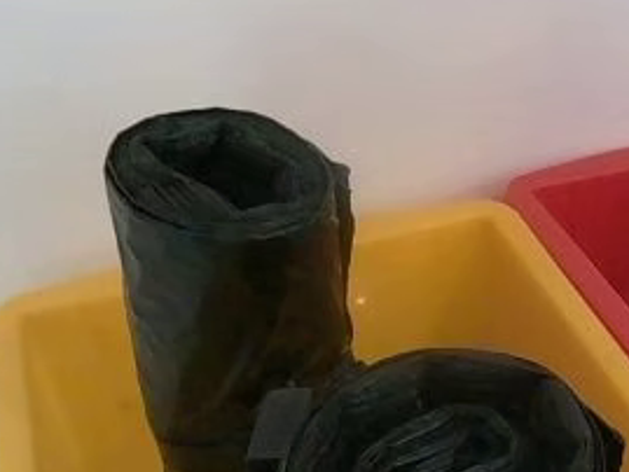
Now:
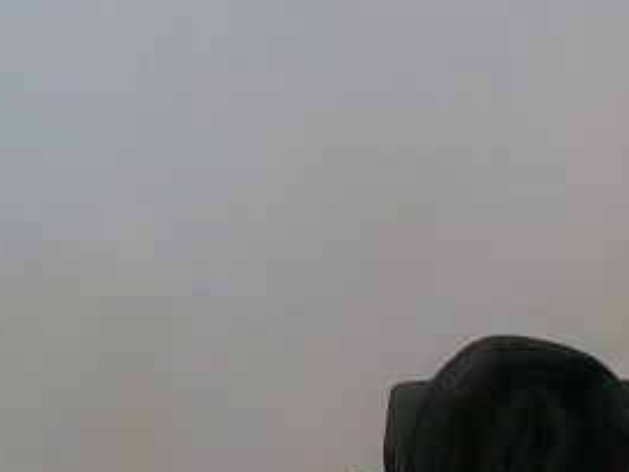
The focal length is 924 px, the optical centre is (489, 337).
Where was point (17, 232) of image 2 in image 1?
out of view
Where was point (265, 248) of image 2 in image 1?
out of view
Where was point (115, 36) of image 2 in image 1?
out of view
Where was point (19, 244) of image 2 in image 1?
out of view
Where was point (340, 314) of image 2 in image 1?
out of view
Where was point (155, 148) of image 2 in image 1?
out of view
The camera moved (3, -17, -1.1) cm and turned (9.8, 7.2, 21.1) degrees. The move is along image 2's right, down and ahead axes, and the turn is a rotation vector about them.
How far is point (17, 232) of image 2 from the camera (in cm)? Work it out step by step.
Same point in image 1: out of view, so can't triangulate
Depth by eye ≈ 24.5 cm
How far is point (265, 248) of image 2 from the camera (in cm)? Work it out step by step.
Same point in image 1: out of view, so can't triangulate
Depth by eye ≈ 30.2 cm
